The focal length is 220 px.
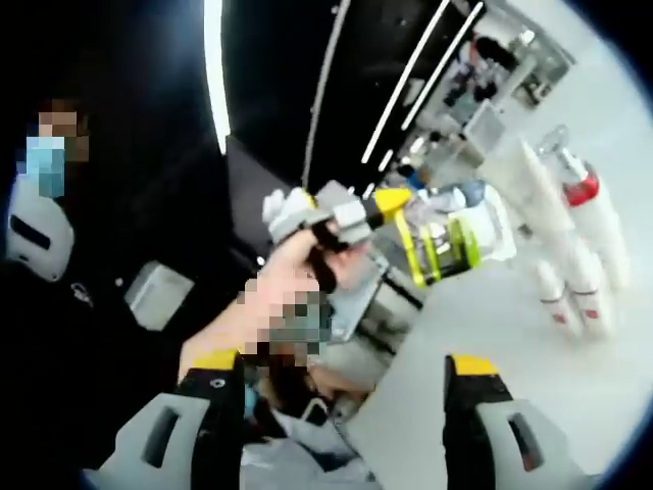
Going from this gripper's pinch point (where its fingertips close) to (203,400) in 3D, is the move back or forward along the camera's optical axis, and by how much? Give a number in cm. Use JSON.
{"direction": "back", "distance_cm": 7.1}

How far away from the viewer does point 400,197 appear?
24.2 centimetres

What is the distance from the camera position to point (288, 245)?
0.815 feet

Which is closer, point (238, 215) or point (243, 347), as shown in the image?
point (243, 347)

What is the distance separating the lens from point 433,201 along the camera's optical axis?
22.8cm

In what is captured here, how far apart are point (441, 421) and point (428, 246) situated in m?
0.236

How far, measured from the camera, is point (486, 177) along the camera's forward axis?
2.212 ft

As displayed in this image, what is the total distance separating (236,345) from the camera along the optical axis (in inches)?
9.00

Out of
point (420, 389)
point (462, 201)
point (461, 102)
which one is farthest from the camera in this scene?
point (461, 102)

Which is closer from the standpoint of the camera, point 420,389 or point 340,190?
point 420,389

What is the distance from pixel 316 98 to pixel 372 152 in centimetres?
271.5

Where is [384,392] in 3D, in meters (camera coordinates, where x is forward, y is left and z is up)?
(0.393, -0.095, -0.295)

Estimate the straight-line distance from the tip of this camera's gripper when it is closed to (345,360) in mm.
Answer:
1597

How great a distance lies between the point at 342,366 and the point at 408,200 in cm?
157.6

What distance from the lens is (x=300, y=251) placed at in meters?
0.250

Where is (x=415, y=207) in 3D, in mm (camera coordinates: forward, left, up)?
(237, -88, 56)

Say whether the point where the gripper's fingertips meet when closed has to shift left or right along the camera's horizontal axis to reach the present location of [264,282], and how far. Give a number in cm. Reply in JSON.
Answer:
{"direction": "left", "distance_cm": 9.8}

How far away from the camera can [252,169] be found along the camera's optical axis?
580 mm

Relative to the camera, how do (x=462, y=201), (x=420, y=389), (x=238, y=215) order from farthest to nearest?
(x=238, y=215) > (x=420, y=389) > (x=462, y=201)

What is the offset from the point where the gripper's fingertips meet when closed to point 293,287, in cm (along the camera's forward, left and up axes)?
(11.8, 6.5, 1.9)

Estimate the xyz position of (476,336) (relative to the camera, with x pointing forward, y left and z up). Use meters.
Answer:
(0.272, -0.213, -0.126)

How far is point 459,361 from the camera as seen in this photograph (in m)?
0.085

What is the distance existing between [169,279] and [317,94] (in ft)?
10.147

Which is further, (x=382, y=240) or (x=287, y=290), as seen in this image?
(x=382, y=240)

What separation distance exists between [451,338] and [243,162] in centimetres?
71.6

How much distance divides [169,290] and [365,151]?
4959mm

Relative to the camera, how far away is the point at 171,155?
4.912ft
